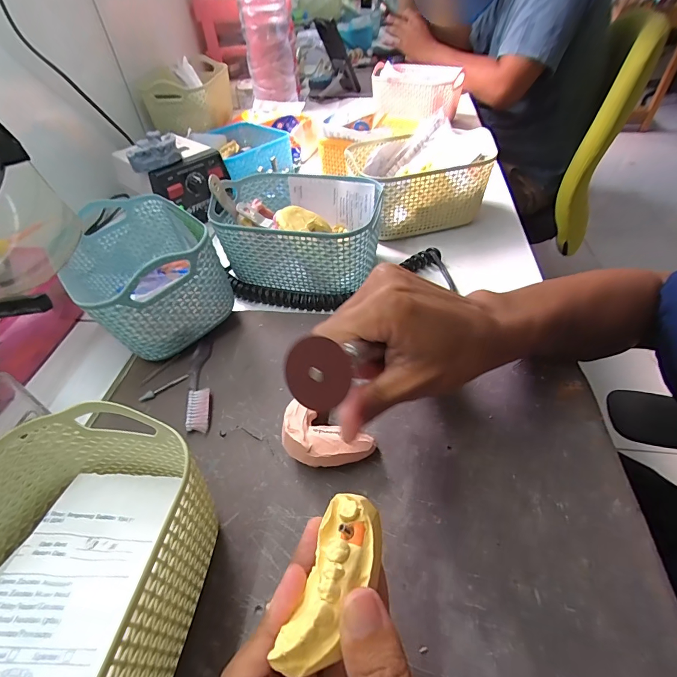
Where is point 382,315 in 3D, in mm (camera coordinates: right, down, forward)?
(23, -12, 196)

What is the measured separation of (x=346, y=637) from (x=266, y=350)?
0.245m

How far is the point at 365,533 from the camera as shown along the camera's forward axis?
0.160m

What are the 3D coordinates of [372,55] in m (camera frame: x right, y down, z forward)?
(0.101, -0.839, 1.111)

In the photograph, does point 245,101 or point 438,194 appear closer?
point 438,194

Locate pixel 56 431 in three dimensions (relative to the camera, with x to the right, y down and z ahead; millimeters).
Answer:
(-163, 54, 217)

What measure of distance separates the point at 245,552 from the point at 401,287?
0.608ft

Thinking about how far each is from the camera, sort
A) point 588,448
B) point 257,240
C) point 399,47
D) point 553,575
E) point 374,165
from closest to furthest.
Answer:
point 553,575 → point 588,448 → point 257,240 → point 374,165 → point 399,47

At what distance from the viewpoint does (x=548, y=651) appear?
0.627 ft

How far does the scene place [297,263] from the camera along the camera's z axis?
1.191 feet

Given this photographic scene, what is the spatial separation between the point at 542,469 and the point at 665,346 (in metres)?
0.173

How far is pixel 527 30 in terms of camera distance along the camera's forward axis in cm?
81.5

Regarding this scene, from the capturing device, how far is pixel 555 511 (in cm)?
23.7

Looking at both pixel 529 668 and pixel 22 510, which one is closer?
pixel 529 668

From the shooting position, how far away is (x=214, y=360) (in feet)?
1.114

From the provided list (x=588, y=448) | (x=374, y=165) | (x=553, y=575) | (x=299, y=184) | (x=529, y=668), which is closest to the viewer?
(x=529, y=668)

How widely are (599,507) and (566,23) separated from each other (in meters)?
1.045

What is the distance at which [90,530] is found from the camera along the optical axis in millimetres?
210

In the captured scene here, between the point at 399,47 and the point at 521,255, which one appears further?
the point at 399,47

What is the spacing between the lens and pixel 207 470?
269mm

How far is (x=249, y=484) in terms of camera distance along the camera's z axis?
0.857 feet

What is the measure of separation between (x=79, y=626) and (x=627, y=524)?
30.1 centimetres

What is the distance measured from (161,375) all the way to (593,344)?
1.220 ft
